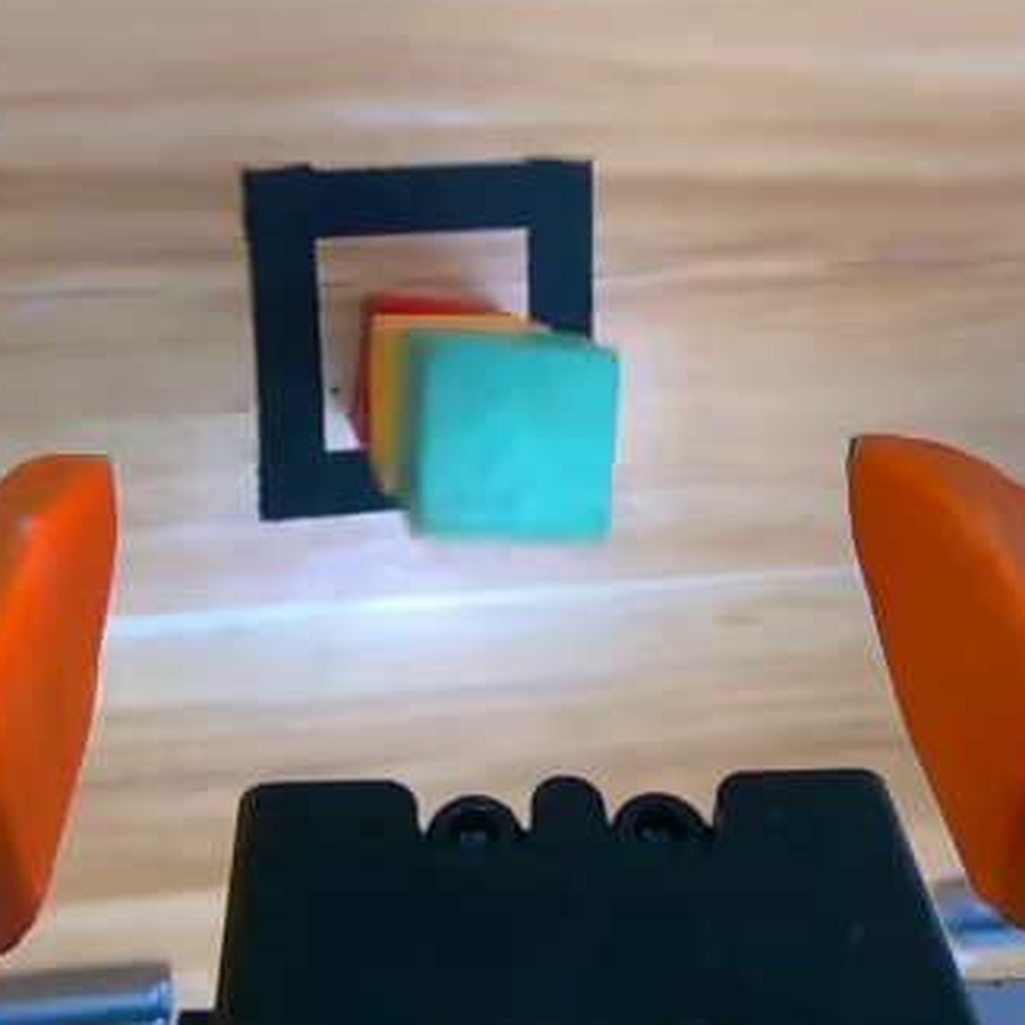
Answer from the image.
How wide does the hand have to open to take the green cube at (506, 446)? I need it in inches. 1.7 in
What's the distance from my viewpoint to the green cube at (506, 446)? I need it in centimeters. 25.1 cm
